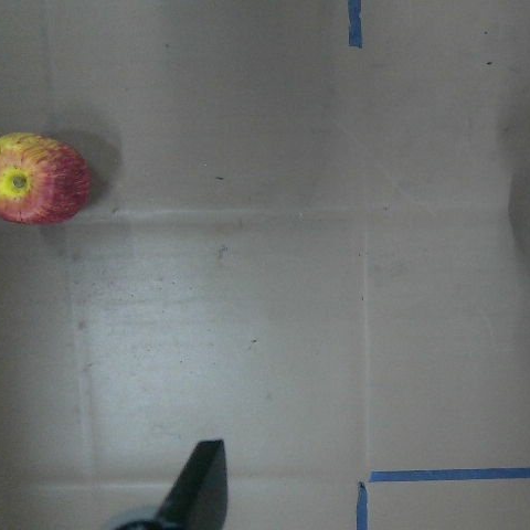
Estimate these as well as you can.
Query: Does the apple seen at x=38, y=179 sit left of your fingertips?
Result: Yes.
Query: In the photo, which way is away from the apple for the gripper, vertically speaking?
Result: down
